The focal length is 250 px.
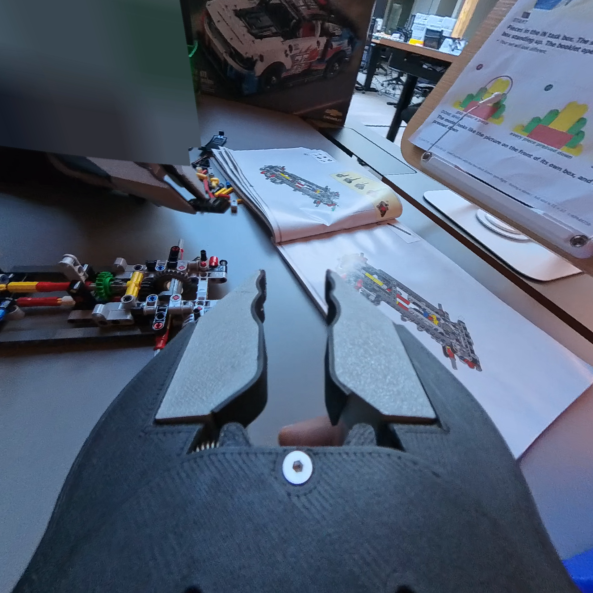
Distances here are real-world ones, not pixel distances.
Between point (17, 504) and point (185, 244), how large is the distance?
0.211 metres

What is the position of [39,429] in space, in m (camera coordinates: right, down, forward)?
(-0.147, 0.076, 0.142)

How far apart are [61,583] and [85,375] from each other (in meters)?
0.164

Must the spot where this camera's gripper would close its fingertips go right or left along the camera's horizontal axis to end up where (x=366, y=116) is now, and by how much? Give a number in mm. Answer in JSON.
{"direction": "right", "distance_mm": 998}

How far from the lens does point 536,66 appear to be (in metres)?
0.276

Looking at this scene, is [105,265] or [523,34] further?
[523,34]

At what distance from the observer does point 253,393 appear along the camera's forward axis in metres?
0.070

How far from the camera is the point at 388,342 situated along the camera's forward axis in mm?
86

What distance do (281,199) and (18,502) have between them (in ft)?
1.088

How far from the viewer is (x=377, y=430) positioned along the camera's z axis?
6.4 cm

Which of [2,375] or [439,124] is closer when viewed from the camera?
[2,375]

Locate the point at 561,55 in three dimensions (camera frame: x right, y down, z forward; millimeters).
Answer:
(280, -255, 263)

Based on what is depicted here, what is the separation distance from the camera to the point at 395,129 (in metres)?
2.194

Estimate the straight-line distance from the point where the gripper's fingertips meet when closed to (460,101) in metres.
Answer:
0.364

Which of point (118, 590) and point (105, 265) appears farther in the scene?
point (105, 265)

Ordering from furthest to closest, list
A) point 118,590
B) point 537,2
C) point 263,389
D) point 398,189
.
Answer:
point 398,189 → point 537,2 → point 263,389 → point 118,590

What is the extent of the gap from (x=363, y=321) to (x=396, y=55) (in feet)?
8.339

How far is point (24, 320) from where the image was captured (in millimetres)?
181

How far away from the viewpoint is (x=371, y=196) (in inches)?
13.24

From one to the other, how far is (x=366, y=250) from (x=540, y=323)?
7.65 inches

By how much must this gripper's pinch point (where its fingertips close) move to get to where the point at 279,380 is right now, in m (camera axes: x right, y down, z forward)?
(-0.012, 0.075, 0.028)

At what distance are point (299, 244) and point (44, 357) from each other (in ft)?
0.763

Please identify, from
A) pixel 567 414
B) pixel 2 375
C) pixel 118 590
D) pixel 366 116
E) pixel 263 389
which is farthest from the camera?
pixel 366 116

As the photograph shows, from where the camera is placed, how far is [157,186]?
19.7 cm

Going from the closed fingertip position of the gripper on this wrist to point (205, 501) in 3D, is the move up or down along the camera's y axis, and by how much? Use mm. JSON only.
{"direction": "down", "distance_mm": 51}

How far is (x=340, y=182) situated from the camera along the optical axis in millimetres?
377

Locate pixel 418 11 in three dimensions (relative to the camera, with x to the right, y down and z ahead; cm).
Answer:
(244.0, -571.2, 498.2)
